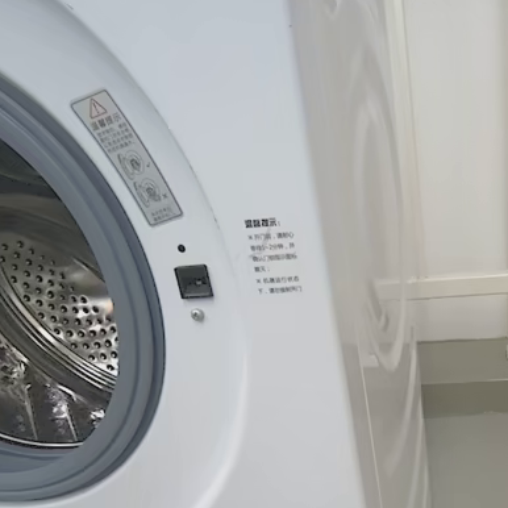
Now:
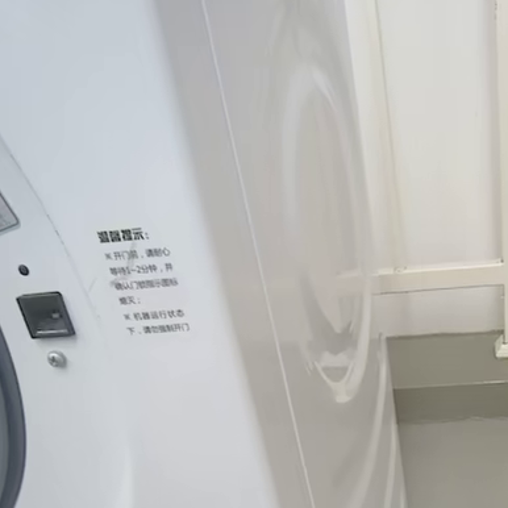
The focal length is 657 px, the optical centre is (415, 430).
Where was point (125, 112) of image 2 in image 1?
[273, 138]
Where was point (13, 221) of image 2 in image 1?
[178, 212]
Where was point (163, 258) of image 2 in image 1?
[289, 239]
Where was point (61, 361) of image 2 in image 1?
[200, 316]
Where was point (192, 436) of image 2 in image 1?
[295, 372]
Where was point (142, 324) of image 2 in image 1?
[269, 286]
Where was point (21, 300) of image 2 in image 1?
[177, 270]
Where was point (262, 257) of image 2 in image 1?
[347, 243]
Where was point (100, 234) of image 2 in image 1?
[246, 222]
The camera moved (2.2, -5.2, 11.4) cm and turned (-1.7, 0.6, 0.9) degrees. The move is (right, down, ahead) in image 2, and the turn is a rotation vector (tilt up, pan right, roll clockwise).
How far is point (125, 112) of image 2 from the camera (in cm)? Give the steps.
Same point in image 1: (273, 138)
Lens distortion: small
Corrected for the turn = (273, 138) rotated by (1.7, -0.6, -0.9) degrees = (259, 116)
Parallax in x = 259 - 125 = 134 px
Pixels from centre = 259 - 415 = -156 px
Depth = (focal length · move right - pixels from centre · move ahead) / parallax = (657 · 2.2 - (-156) · 11.4) / 134 = (1445.4 - (-1778.4)) / 134 = 3223.8 / 134 = 24.1 cm
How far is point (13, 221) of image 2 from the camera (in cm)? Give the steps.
Same point in image 1: (178, 212)
Lens distortion: small
Corrected for the turn = (178, 212) rotated by (1.7, -0.6, -0.9) degrees = (164, 193)
Parallax in x = 164 - 13 = 151 px
Pixels from centre = 164 - 415 = -251 px
Depth = (focal length · move right - pixels from centre · move ahead) / parallax = (657 · 2.2 - (-251) · 11.4) / 151 = (1445.4 - (-2861.4)) / 151 = 4306.8 / 151 = 28.5 cm
